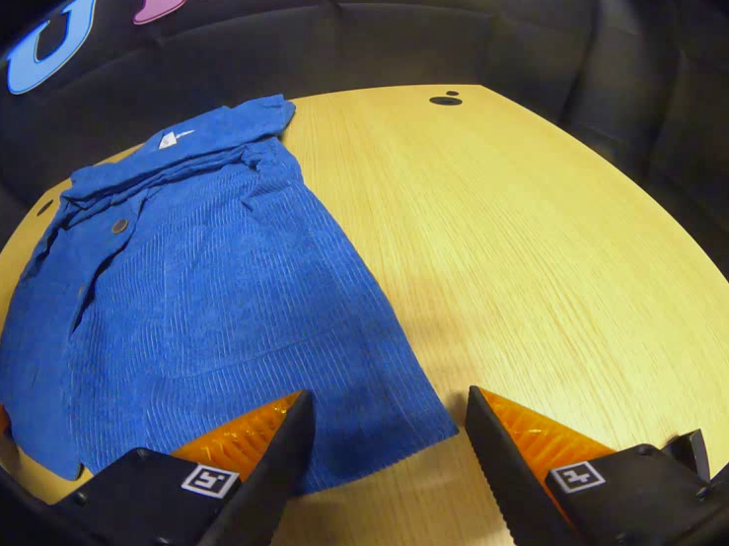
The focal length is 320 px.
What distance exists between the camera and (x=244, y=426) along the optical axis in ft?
0.34

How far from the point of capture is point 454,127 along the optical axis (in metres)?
0.35

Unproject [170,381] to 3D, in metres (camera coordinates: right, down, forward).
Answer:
(-0.115, 0.071, 0.149)

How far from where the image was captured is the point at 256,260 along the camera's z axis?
206 millimetres

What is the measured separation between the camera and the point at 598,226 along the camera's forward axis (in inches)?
8.14

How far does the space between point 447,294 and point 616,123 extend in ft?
2.29

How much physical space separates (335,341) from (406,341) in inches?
1.44

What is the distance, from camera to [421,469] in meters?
0.12

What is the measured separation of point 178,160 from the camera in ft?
1.00

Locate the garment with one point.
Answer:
[214, 310]

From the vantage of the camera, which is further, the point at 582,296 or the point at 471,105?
the point at 471,105

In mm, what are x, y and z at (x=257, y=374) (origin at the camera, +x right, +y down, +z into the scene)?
(-57, 60, 152)

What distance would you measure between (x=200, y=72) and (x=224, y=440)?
654mm

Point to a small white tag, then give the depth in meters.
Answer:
[174,137], 0.446 meters

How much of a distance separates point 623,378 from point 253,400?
205 millimetres

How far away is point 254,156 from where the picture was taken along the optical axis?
301mm

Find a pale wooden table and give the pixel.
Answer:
[540, 251]

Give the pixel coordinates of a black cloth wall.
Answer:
(619, 84)

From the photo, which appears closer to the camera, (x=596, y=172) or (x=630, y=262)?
(x=630, y=262)

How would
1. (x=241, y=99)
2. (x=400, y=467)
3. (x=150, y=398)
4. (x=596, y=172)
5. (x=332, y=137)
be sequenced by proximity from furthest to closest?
1. (x=241, y=99)
2. (x=332, y=137)
3. (x=596, y=172)
4. (x=150, y=398)
5. (x=400, y=467)

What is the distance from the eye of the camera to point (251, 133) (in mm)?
326
